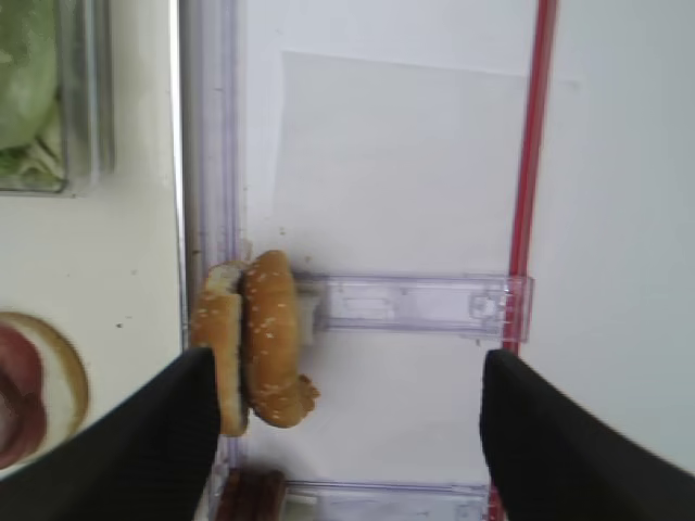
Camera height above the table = 0.295 m
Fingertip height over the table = 0.185 m
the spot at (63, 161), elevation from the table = 0.037 m
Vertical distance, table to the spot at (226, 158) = 0.000 m
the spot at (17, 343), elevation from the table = 0.020 m
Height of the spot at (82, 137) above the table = 0.031 m
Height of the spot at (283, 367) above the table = 0.081 m
